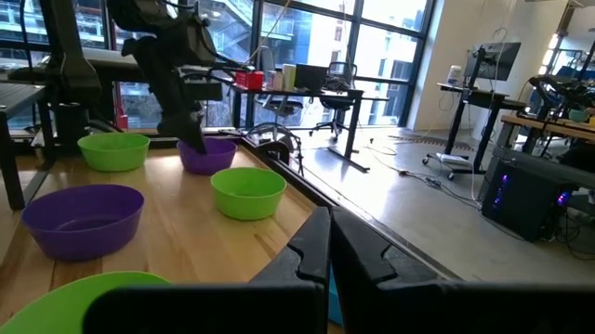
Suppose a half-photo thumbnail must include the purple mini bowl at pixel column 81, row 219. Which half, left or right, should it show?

left

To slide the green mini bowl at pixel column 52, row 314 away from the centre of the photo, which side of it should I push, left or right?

right

